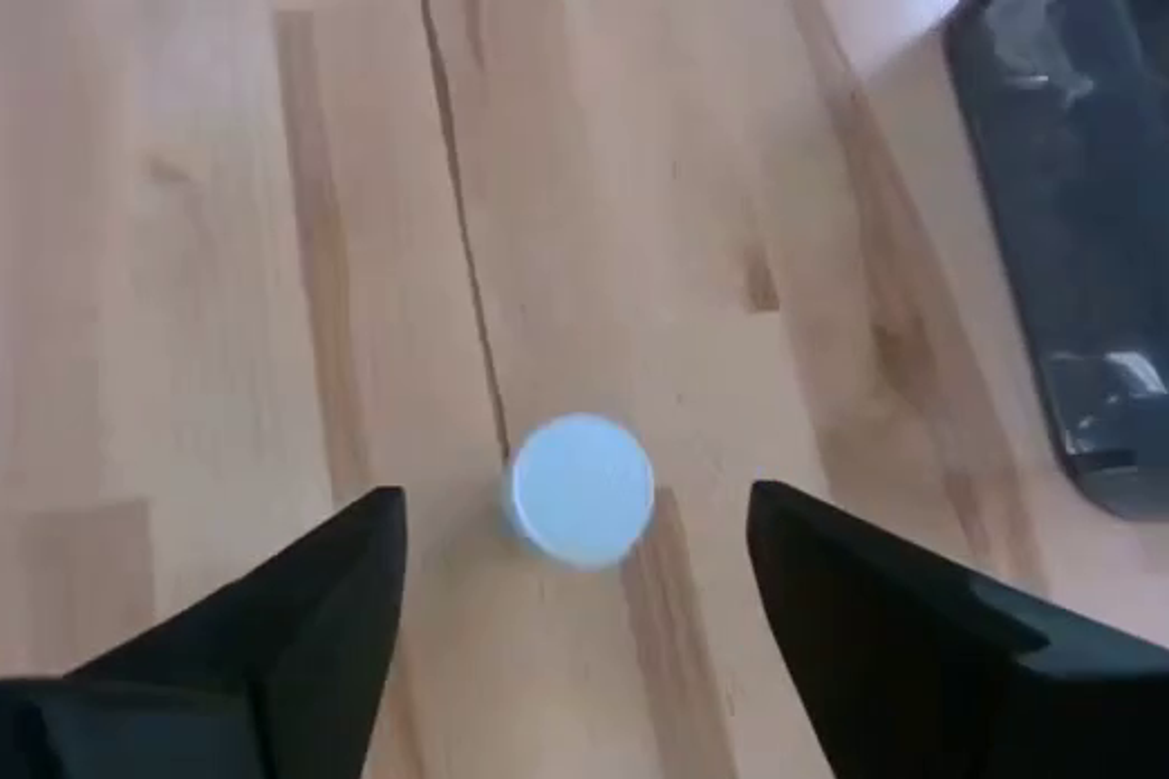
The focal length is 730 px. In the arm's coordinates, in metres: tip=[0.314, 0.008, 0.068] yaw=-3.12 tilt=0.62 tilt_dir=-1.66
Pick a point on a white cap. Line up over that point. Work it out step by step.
White cap: at (581, 471)
Where the gripper would land: (579, 530)
Gap right in the image ≈ 0.000 m
Gap up in the image ≈ 0.010 m
Image right, in the arm's axes = (cos(yaw), sin(yaw)) = (cos(-3.12), sin(-3.12)) = (-1.000, -0.022)
Image up, in the arm's axes = (-sin(yaw), cos(yaw)) = (0.022, -1.000)
Move = gap right · image right + gap up · image up = 0.000 · (-1.000, -0.022) + 0.010 · (0.022, -1.000) = (0.000, -0.010) m
New position = tip + move = (0.314, 0.008) + (0.000, -0.010) = (0.314, -0.002) m
Length of the move = √(0.000² + (-0.010)²) = 0.010 m
Lined up to begin with (within 0.02 m)? 0.010 < 0.02, so yes
